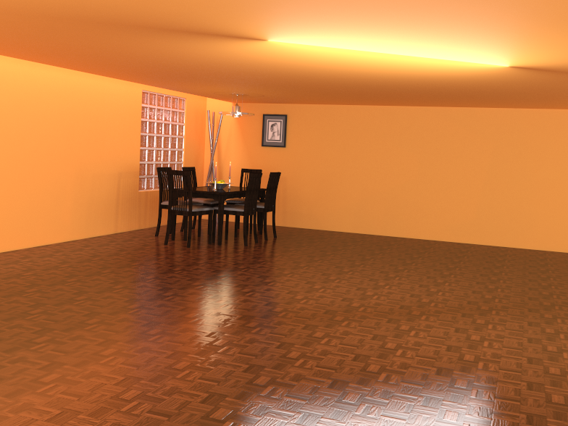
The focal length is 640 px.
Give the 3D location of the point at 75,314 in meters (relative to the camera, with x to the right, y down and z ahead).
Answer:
(-1.26, 0.62, 3.92)

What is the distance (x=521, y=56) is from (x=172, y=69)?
9.64ft

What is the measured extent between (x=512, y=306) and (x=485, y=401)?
6.76 ft

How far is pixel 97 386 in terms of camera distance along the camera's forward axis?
2.79 metres

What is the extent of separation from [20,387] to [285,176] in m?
6.46

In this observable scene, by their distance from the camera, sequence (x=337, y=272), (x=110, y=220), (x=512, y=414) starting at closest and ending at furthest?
(x=512, y=414)
(x=337, y=272)
(x=110, y=220)

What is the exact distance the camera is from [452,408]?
2745 mm

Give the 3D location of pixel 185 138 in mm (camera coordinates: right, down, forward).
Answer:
(-1367, -1028, 8844)

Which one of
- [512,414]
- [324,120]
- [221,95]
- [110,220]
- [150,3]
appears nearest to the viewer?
[512,414]

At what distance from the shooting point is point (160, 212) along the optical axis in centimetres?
739

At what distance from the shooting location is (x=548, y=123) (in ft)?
25.3

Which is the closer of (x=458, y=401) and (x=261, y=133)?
(x=458, y=401)

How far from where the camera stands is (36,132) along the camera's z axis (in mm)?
6180

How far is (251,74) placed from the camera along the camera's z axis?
568cm

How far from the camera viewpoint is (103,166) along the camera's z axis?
721 cm

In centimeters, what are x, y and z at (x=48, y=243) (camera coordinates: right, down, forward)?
(-237, 31, 647)

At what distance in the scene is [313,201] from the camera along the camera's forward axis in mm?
8856

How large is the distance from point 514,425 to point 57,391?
187 cm

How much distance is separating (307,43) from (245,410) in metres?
2.25

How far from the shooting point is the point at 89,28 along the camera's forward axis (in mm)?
3747

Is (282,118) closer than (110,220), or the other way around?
(110,220)

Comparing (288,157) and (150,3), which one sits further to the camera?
(288,157)

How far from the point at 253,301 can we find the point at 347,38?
190cm
